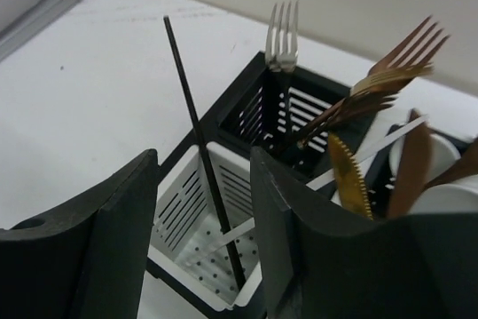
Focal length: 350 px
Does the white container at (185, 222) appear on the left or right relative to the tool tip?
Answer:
Left
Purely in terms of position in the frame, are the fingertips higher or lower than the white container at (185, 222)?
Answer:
Higher
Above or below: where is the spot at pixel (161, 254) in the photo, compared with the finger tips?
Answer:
Below
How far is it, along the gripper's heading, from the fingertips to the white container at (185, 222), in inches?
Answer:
1.3 inches
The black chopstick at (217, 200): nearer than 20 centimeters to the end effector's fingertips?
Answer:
Yes
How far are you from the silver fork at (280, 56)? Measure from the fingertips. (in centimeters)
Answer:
15.5 centimeters
